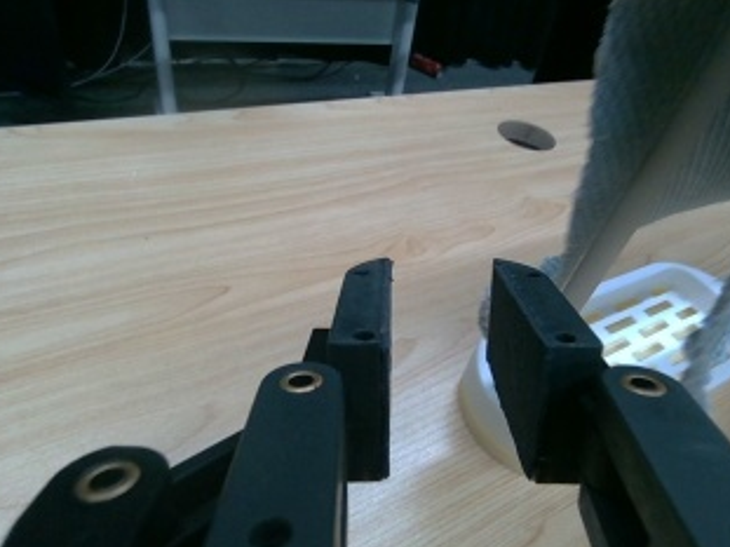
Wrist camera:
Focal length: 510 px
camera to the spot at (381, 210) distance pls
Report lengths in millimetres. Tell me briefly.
Somewhere near 311 millimetres.
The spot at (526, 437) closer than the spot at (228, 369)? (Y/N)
Y
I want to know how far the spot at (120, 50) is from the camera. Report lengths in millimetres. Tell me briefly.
I'd say 1632 millimetres.
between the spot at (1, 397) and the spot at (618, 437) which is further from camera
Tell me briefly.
Farther: the spot at (1, 397)
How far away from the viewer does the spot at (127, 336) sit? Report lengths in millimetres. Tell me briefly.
Roughly 220 millimetres from the viewpoint.
